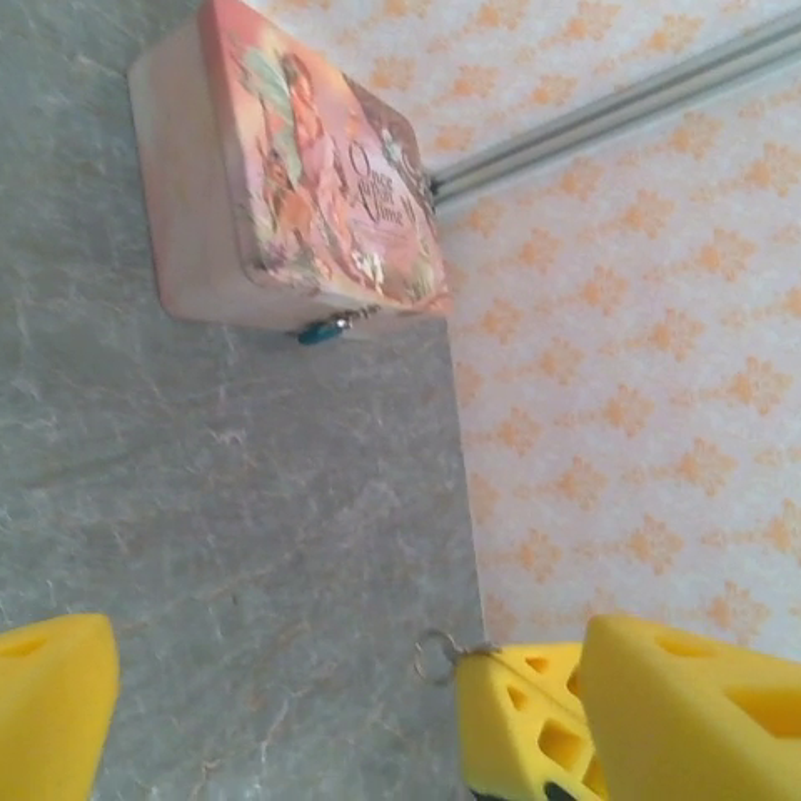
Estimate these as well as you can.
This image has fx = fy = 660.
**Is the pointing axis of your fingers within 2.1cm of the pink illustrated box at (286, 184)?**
no

